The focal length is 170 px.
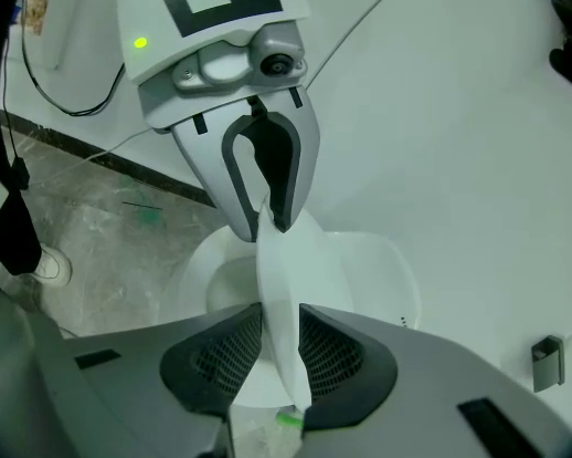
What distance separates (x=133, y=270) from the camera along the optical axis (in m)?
0.43

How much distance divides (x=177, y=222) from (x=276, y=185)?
0.65 meters

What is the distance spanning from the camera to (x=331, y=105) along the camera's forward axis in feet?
1.60

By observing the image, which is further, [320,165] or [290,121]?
[320,165]

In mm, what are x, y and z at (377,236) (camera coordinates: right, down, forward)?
(284, 23, 484)

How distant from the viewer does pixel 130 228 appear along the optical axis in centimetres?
46.3

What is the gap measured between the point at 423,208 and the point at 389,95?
0.49 metres

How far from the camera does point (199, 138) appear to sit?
8.5 centimetres

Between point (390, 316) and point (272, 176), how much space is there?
480 mm

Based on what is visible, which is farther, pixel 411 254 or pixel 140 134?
pixel 411 254

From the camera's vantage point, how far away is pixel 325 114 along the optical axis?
1.683 feet

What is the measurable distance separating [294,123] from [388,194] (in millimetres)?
758

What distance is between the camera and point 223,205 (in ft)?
0.35

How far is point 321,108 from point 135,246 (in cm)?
80.1

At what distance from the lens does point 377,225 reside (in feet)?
2.42

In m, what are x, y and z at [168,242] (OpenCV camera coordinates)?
(-0.447, 0.054, 0.555)

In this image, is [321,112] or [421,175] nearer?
[321,112]

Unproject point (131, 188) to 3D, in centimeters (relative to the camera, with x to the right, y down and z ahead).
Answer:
(-61.1, -15.7, 50.8)

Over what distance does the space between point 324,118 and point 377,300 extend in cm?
61.8

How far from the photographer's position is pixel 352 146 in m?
0.64

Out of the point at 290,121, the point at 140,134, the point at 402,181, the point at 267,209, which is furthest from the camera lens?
the point at 402,181

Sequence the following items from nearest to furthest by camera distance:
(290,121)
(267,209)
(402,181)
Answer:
(290,121)
(267,209)
(402,181)

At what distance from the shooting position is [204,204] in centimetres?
74.8
